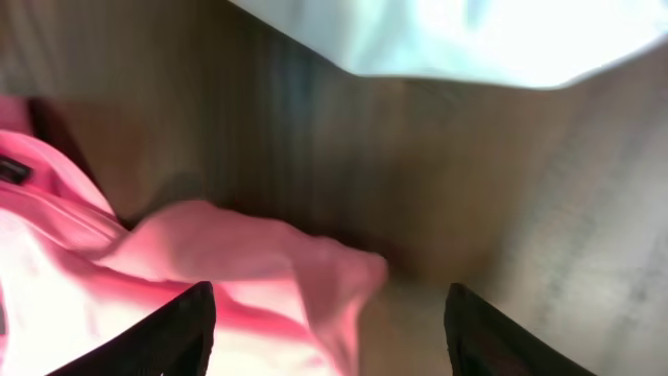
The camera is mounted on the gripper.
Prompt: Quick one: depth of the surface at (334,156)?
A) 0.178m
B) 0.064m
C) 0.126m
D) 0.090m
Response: C) 0.126m

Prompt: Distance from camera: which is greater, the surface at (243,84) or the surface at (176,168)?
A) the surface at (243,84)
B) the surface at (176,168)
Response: B) the surface at (176,168)

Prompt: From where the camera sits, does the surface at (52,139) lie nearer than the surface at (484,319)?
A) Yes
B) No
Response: B) No

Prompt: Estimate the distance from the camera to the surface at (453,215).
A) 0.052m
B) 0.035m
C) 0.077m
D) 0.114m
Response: D) 0.114m

